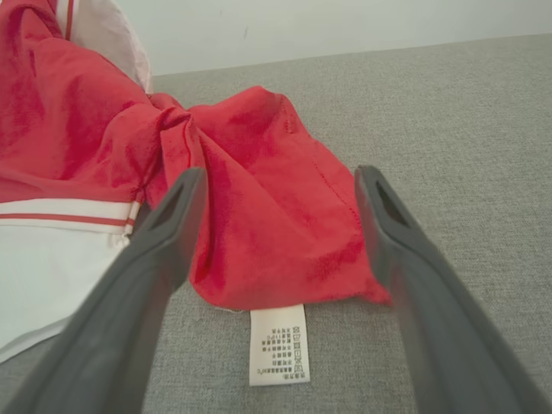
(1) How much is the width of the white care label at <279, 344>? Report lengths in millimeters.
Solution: 26 millimeters.
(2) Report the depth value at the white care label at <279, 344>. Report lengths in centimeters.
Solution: 16.9 centimeters.
